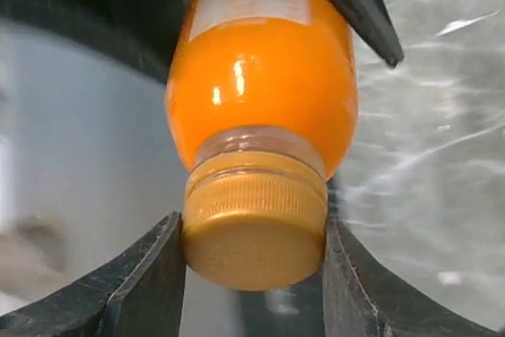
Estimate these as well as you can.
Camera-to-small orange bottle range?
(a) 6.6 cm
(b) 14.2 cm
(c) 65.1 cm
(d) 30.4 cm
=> b
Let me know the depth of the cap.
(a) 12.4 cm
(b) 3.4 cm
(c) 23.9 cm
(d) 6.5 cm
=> a
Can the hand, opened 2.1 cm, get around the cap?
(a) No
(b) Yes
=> a
